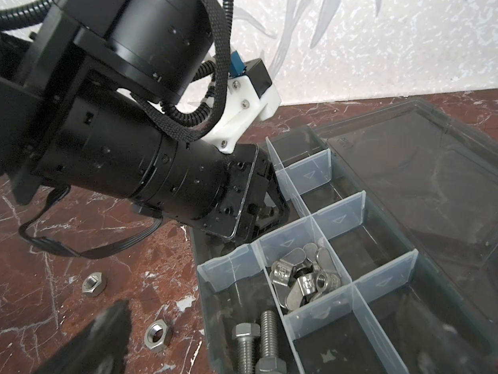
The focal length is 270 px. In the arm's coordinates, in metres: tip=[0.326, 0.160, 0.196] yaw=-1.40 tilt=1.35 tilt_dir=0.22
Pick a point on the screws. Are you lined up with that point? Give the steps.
Screws: pixel (247, 353)
Going straight down, the gripper lands: below the image
Error right in the image ≈ -0.049 m
Error up in the image ≈ 0.040 m
Image right, in the arm's axes = (cos(yaw), sin(yaw)) = (cos(-1.40), sin(-1.40)) = (0.170, -0.985)
Image up, in the arm's axes = (-sin(yaw), cos(yaw)) = (0.985, 0.170)
Move = error right * image right + error up * image up = -0.049 * (0.170, -0.985) + 0.040 * (0.985, 0.170) = (0.031, 0.055) m
Goal = tip + move = (0.326, 0.160) + (0.031, 0.055) = (0.357, 0.215) m
Length of the move = sqrt(0.031^2 + 0.055^2) = 0.063 m
Lined up (within 0.02 m)? 0.063 >= 0.02, so no
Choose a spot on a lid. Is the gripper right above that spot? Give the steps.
Lid: pixel (469, 208)
Going straight down, the gripper lands: below the image
Error right in the image ≈ 0.205 m
Error up in the image ≈ 0.159 m
Image right, in the arm's axes = (cos(yaw), sin(yaw)) = (cos(-1.40), sin(-1.40)) = (0.170, -0.985)
Image up, in the arm's axes = (-sin(yaw), cos(yaw)) = (0.985, 0.170)
Move = error right * image right + error up * image up = 0.205 * (0.170, -0.985) + 0.159 * (0.985, 0.170) = (0.191, -0.175) m
Goal = tip + move = (0.326, 0.160) + (0.191, -0.175) = (0.517, -0.015) m
Length of the move = sqrt(0.191^2 + (-0.175)^2) = 0.259 m
Lined up (within 0.02 m)? 0.259 >= 0.02, so no
